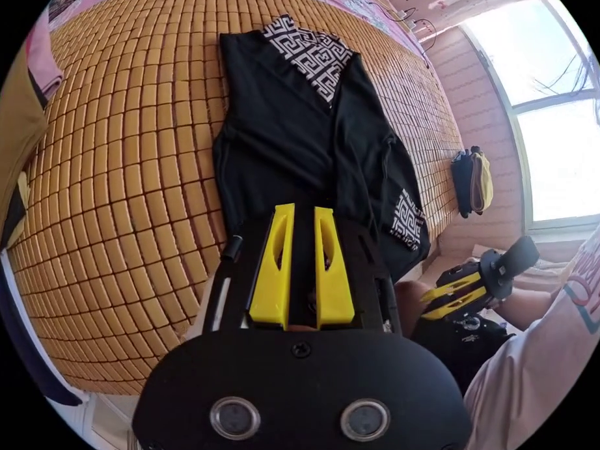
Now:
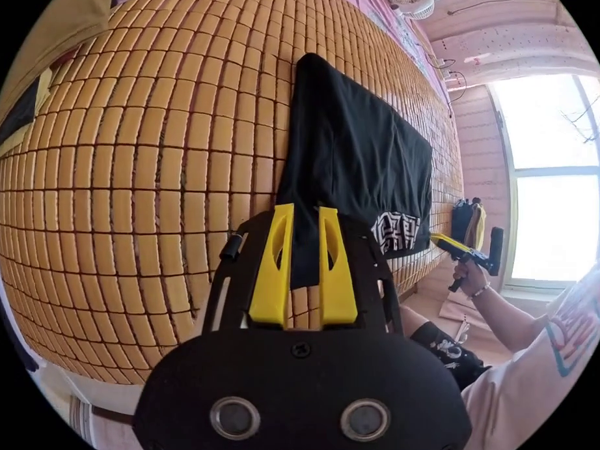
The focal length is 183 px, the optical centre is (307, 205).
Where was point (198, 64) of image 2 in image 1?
[120, 122]
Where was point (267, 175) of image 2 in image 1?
[198, 197]
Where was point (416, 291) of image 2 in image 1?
[439, 253]
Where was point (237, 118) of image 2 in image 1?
[161, 156]
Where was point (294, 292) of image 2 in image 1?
hidden
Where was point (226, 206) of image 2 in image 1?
[170, 235]
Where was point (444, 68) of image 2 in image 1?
[407, 19]
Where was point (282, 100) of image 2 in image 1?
[200, 120]
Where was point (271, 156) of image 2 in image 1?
[197, 179]
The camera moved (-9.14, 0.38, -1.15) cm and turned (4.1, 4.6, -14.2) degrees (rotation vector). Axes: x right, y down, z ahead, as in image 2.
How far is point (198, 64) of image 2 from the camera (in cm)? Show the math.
Same point in image 1: (120, 122)
Lens distortion: too large to triangulate
Depth by eye: about 13.9 cm
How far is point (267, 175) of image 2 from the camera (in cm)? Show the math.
Same point in image 1: (198, 197)
Lens distortion: too large to triangulate
Depth by eye: about 18.9 cm
